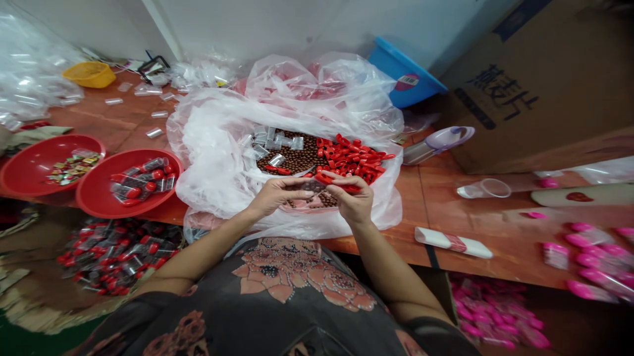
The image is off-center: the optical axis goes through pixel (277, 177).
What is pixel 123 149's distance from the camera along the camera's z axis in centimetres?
54.7

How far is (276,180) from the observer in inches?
11.11

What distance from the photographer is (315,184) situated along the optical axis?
0.285 metres

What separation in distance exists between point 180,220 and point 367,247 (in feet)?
1.505

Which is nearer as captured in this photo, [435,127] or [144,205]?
[144,205]

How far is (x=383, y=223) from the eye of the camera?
377mm

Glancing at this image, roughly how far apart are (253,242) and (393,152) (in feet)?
1.706

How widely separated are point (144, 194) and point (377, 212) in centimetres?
63.5

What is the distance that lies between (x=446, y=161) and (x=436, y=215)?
10.27 inches

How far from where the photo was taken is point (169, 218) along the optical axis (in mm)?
435

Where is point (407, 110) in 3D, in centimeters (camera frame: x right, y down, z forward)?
(51.8, -35.3, 61.9)

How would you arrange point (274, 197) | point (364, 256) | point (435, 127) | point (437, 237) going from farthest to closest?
point (435, 127) > point (437, 237) > point (364, 256) > point (274, 197)

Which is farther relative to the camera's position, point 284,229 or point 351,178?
point 284,229

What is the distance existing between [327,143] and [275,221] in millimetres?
341

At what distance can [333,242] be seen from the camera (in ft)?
1.308

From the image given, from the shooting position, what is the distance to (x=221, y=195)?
35.9 cm

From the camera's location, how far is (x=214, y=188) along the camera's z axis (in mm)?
354

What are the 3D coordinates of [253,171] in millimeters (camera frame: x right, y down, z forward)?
(-68, -25, 432)

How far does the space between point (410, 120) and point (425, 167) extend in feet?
0.858

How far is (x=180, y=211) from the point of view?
43.1cm

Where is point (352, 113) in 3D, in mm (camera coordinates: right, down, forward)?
(217, -247, 446)

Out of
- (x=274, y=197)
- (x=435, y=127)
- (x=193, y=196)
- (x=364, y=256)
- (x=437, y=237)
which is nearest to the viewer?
(x=274, y=197)

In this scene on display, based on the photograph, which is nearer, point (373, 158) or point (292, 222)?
point (292, 222)
